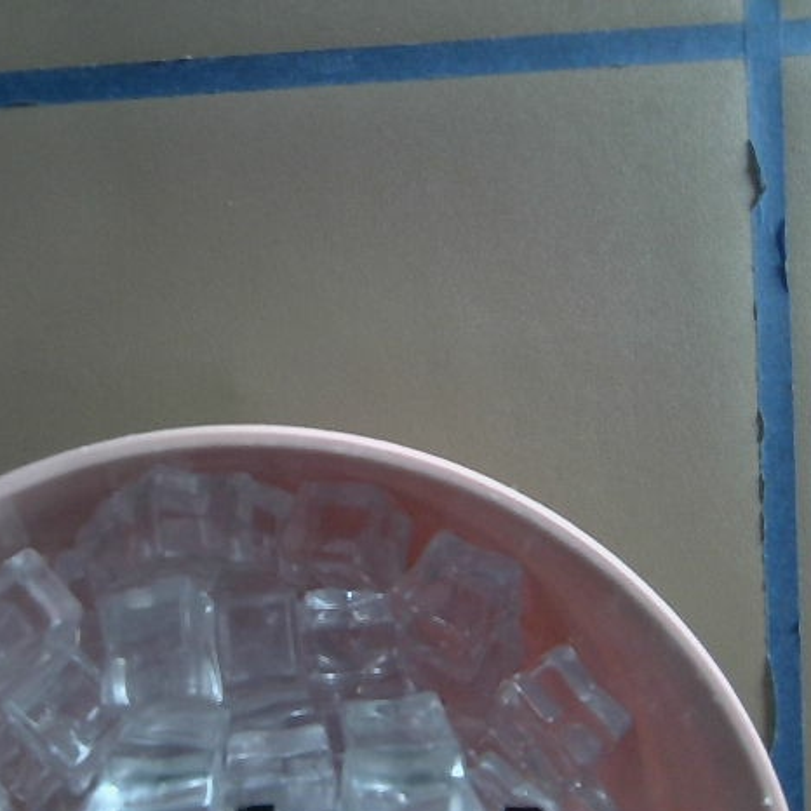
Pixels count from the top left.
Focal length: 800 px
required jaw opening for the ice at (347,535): 3 centimetres
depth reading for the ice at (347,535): 19 centimetres
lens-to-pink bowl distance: 16 centimetres
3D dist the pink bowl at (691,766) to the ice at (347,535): 8 centimetres
